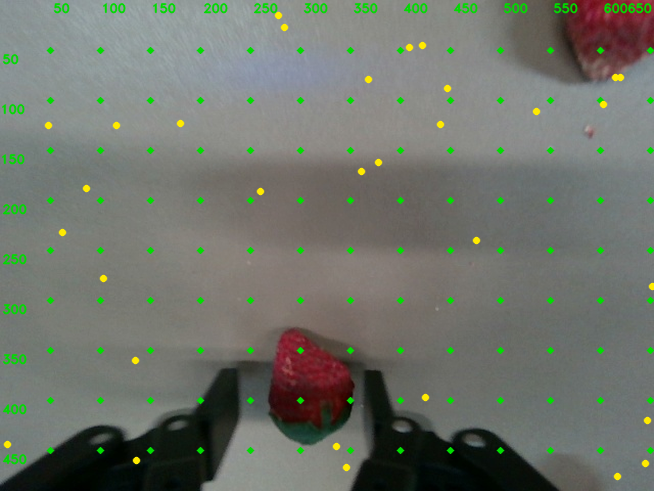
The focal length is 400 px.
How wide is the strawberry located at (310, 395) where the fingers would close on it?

0.029 m

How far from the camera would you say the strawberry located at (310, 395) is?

0.137 m

